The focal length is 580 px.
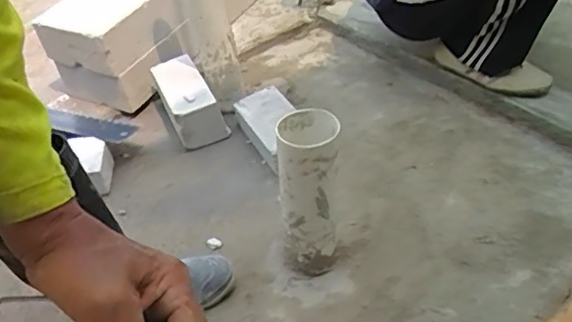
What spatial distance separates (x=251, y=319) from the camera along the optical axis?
2.882ft

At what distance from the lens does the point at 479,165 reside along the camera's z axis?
3.605 ft

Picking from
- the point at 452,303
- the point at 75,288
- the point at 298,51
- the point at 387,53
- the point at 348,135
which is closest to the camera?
the point at 75,288

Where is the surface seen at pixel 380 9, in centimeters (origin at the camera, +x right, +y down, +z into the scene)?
(20.1, -32.2, 122.1)

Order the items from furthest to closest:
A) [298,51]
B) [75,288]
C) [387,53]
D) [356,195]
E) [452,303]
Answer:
[298,51], [387,53], [356,195], [452,303], [75,288]

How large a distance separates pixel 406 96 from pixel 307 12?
461mm

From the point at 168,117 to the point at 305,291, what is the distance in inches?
23.46

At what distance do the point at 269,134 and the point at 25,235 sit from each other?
2.709 feet

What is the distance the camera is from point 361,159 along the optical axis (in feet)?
3.804

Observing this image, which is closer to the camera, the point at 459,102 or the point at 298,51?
the point at 459,102

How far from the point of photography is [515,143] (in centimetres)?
111.9

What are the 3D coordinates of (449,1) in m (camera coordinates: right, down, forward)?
(0.304, -0.297, 1.070)

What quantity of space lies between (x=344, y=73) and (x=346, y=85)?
5.6cm

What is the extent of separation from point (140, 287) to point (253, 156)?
854 mm

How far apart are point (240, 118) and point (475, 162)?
48.1 cm

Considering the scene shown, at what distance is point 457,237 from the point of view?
0.962 m

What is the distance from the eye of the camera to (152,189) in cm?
110.6

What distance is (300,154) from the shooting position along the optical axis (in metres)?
0.786

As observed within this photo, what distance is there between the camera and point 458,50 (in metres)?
1.219

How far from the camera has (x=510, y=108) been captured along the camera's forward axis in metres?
1.166

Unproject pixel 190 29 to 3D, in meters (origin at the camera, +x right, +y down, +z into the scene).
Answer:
(-0.225, -0.310, 1.356)

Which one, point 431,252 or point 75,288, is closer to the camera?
point 75,288

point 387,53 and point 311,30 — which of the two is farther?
point 311,30
